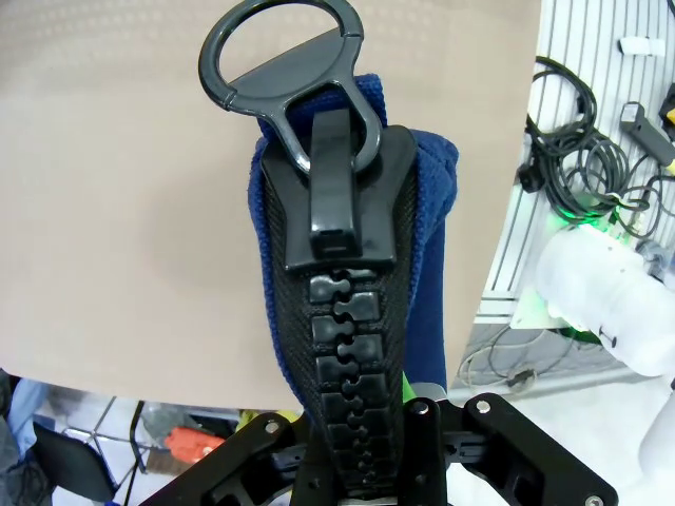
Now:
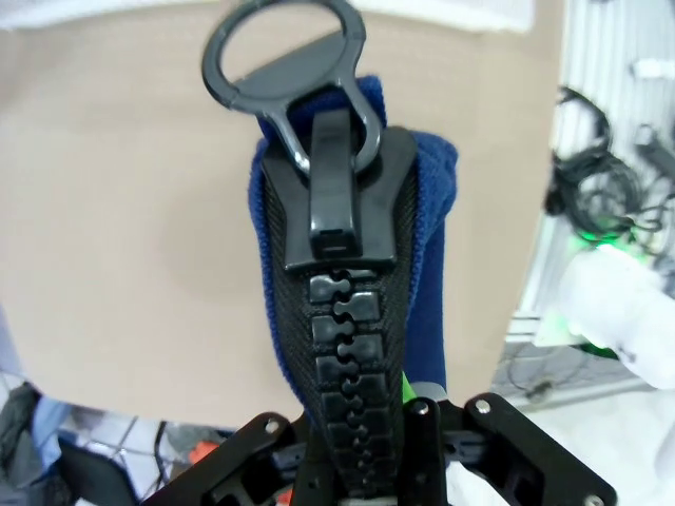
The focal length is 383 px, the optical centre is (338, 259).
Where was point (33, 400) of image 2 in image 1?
[9, 385]
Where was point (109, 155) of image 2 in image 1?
[60, 117]
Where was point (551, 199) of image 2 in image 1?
[528, 173]
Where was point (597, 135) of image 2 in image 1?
[579, 110]
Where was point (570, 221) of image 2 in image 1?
[549, 198]
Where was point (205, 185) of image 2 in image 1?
[153, 145]
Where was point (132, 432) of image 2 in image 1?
[108, 417]
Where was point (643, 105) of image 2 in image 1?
[630, 83]
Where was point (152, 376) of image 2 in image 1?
[105, 351]
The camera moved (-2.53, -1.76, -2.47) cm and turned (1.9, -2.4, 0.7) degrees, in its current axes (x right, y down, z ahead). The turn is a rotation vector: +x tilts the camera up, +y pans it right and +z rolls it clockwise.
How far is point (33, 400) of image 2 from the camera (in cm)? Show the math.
Same point in image 1: (9, 385)
Lens distortion: too large to triangulate
Depth by eye ≈ 127.2 cm
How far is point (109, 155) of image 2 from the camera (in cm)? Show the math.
Same point in image 1: (60, 117)
Lens distortion: too large to triangulate
Depth by eye ≈ 28.7 cm
